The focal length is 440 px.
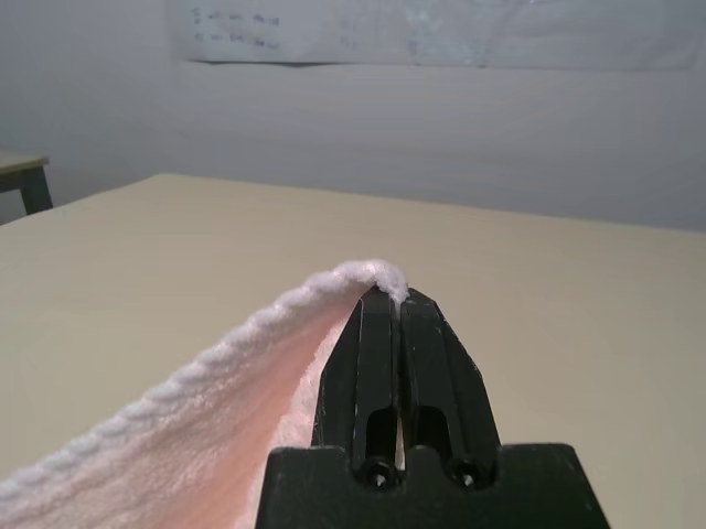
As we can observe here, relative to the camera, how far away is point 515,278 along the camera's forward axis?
1.986 feet

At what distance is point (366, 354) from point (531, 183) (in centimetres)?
119.3

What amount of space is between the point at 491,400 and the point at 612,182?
96.2cm

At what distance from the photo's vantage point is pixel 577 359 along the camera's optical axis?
1.438 ft

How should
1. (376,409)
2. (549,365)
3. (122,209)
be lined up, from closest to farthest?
(376,409) → (549,365) → (122,209)

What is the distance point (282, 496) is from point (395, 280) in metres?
0.072

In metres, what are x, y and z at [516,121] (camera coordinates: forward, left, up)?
(1.108, -0.437, 0.364)

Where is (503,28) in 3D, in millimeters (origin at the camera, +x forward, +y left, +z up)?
(1037, -379, 569)

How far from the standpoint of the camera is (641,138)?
3.418 feet

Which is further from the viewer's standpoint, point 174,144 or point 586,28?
point 174,144

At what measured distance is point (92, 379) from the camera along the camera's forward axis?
382mm

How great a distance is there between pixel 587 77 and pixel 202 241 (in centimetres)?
96.6

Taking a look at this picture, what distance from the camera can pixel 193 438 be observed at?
0.147 m

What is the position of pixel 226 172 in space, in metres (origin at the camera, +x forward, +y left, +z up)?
(1.407, 0.389, 0.296)

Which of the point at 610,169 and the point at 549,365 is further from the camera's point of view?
the point at 610,169

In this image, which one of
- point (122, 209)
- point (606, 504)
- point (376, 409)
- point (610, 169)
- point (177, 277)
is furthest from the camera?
point (610, 169)

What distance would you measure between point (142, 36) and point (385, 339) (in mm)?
1529

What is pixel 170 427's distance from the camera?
0.149m

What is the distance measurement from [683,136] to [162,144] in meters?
1.473

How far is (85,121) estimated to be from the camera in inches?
58.56

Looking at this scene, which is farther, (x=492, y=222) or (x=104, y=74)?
(x=104, y=74)

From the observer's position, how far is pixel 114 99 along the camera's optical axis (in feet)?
4.654

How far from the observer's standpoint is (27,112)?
1545 millimetres
